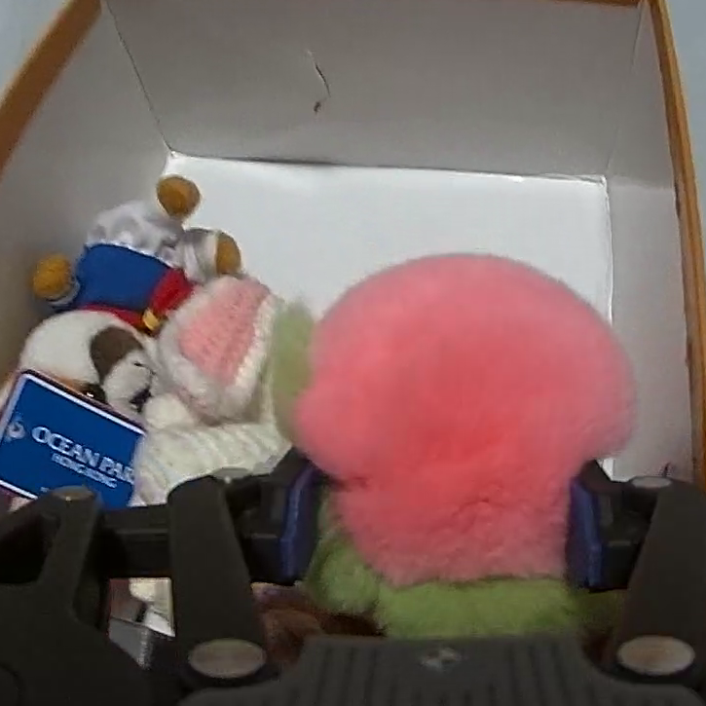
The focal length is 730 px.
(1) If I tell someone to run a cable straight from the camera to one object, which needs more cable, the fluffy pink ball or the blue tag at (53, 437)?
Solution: The blue tag
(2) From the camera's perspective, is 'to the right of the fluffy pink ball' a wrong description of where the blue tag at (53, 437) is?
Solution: Yes
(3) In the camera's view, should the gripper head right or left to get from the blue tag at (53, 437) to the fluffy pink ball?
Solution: Right
